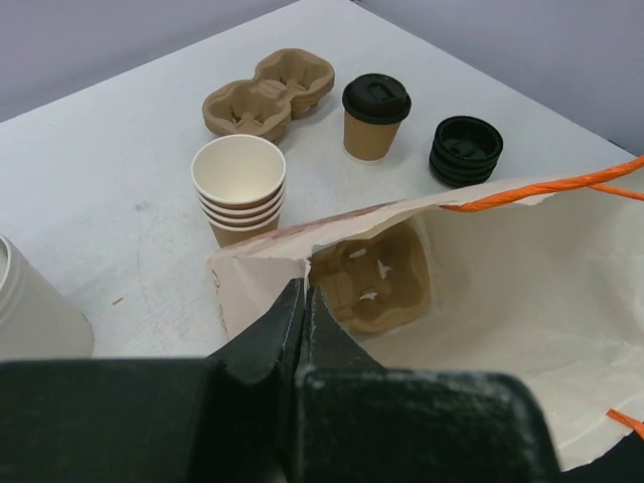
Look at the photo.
Q: Which is the smaller physical object here, the brown pulp cup carrier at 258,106 or the black lid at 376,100?
A: the black lid
Q: Is the brown pulp cup carrier at a larger or smaller distance from the camera than the paper bag at 526,271? Say farther or closer.
A: farther
Q: versus the paper bag at 526,271, is the black lid farther or closer in camera depth?
A: farther
Q: To get to the brown pulp cup carrier, what vertical direction in the photo does the paper bag at 526,271 need to move in?
A: up
